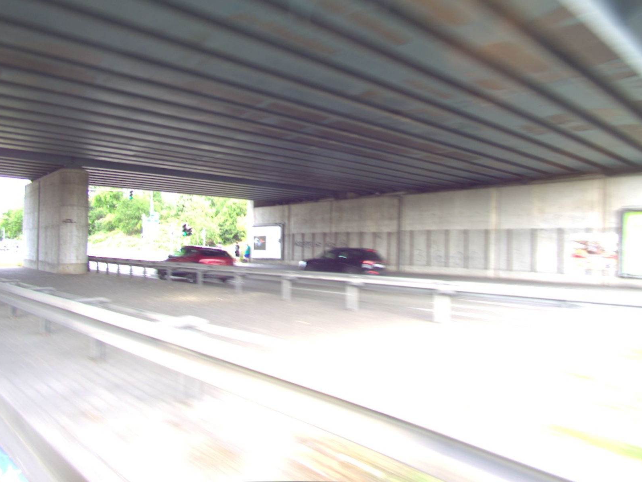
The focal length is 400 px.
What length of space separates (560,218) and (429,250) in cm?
642

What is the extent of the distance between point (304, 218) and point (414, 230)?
901 centimetres

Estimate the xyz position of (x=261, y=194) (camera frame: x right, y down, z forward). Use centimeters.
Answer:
(-431, -327, 2849)

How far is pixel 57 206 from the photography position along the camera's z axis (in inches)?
692

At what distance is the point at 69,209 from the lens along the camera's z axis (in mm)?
17443

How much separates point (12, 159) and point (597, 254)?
26.0m

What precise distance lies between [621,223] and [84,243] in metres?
23.4

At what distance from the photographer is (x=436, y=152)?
16421mm

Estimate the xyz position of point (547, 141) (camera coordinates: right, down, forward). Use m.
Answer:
(7.34, -3.15, 13.50)

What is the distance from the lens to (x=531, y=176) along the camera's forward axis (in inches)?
779

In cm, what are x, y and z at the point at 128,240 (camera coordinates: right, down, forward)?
(-3658, -10, 7390)

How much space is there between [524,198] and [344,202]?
10885 mm

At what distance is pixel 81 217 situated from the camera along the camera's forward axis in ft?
58.3

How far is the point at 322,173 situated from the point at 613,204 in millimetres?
12450

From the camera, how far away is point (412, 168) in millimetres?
18570

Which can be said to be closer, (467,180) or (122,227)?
(467,180)

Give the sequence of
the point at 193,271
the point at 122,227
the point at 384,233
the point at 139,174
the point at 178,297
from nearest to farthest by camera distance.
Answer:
the point at 178,297 → the point at 193,271 → the point at 139,174 → the point at 384,233 → the point at 122,227

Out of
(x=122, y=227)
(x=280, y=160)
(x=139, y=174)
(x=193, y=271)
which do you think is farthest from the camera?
(x=122, y=227)

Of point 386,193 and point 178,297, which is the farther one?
point 386,193

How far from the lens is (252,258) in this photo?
15699 mm

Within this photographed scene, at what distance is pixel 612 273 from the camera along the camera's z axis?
17.4 m

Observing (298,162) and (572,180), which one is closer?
(298,162)

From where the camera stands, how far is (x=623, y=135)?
48.1 feet
